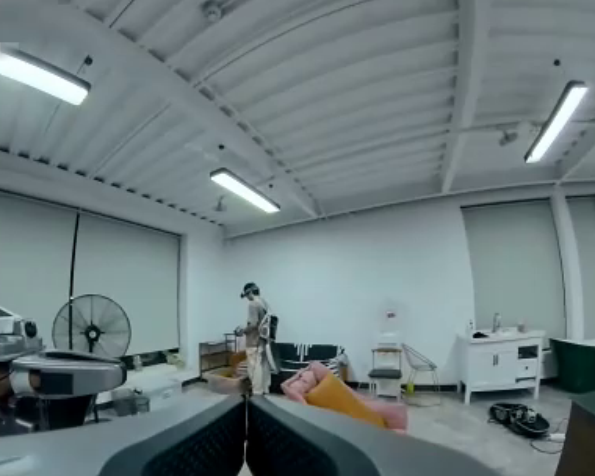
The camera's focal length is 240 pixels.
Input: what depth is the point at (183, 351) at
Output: 343.2 cm
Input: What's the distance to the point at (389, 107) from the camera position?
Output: 208.1 cm
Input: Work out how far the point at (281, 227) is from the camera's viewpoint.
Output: 446.1 cm
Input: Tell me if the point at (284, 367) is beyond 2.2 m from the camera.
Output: yes
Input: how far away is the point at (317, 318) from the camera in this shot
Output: 372.9 cm
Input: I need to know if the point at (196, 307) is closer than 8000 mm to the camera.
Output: yes
